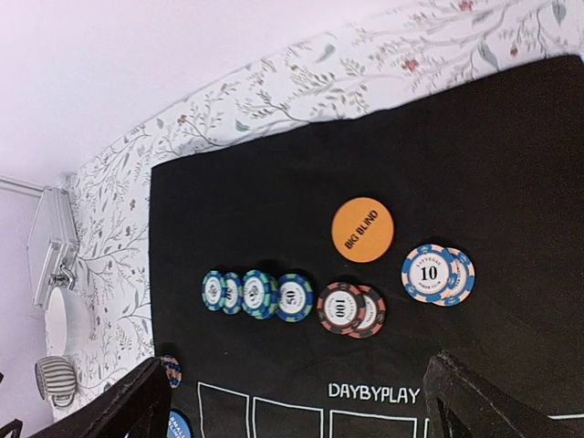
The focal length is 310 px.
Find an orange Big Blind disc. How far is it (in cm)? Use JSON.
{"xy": [361, 232], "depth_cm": 23.0}
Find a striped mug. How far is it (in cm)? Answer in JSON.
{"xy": [53, 370], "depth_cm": 43.0}
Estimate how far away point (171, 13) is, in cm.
25.2
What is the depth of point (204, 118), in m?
0.366
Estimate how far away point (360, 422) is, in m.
0.201
